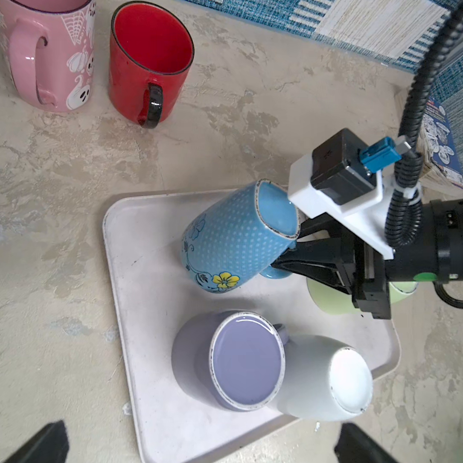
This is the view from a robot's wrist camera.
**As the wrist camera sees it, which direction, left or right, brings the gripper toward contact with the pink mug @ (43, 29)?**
left

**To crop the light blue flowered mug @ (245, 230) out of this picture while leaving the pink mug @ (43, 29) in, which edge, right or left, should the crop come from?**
right

